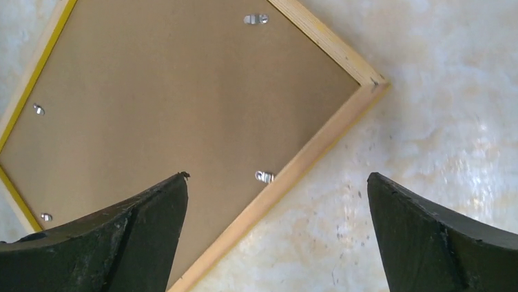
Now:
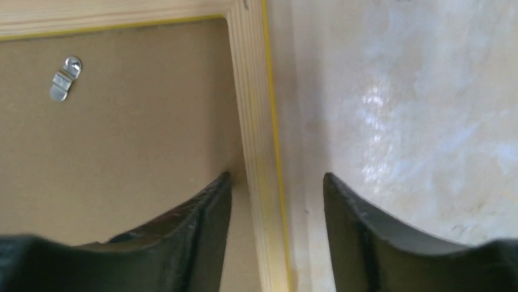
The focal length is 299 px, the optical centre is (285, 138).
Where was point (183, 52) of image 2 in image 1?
[214, 28]
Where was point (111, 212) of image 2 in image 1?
[174, 118]
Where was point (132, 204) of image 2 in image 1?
[185, 113]
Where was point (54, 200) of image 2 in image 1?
[151, 112]
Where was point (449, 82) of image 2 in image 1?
[352, 30]
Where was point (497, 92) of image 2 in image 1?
[384, 33]
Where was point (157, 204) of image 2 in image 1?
[196, 113]
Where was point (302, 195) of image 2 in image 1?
[271, 107]
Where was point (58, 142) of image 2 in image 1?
[157, 80]
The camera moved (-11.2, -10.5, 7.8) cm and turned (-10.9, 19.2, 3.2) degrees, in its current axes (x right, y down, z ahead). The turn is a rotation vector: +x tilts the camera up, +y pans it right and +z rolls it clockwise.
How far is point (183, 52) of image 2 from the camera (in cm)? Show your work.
Same point in image 1: (214, 28)
Lens distortion: small
Corrected for the turn = (214, 28) rotated by (10.9, -19.2, -3.2) degrees = (68, -60)
Disparity in x = 68 - 183 = -115 px
Pixels from centre = 68 - 285 = -217 px
Depth = (focal length * move right - pixels from centre * move ahead) / disparity = (299 * (-11.2) - (-217) * 7.8) / (-115) = (-3348.8 - (-1692.6)) / (-115) = -1656.2 / (-115) = 14.4 cm
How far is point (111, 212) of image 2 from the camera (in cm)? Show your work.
Same point in image 1: (174, 118)
Lens distortion: small
Corrected for the turn = (174, 118) rotated by (10.9, -19.2, -3.2) degrees = (28, 59)
Disparity in y = 59 - 212 = -153 px
Pixels from centre = 59 - 138 = -79 px
Depth = (focal length * move down - pixels from centre * move ahead) / disparity = (299 * (-10.5) - (-79) * 7.8) / (-153) = (-3139.5 - (-616.2)) / (-153) = -2523.3 / (-153) = 16.5 cm
